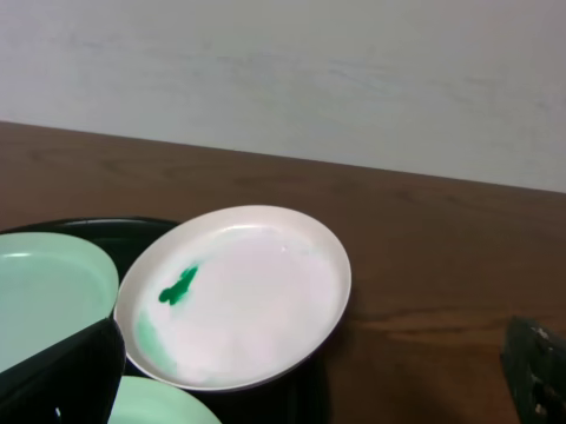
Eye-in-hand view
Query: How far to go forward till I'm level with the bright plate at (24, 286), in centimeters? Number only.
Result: 19.4
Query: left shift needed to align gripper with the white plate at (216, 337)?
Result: yes
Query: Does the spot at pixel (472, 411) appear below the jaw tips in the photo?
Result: yes
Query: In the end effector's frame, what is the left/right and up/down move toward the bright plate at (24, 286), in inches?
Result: left: 9.5, down: 4.8
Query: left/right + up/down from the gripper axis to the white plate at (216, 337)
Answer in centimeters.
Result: left: 6.9, down: 13.9
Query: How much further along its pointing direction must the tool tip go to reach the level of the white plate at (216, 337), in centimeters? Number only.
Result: 15.4
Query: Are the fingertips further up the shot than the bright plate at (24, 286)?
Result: no
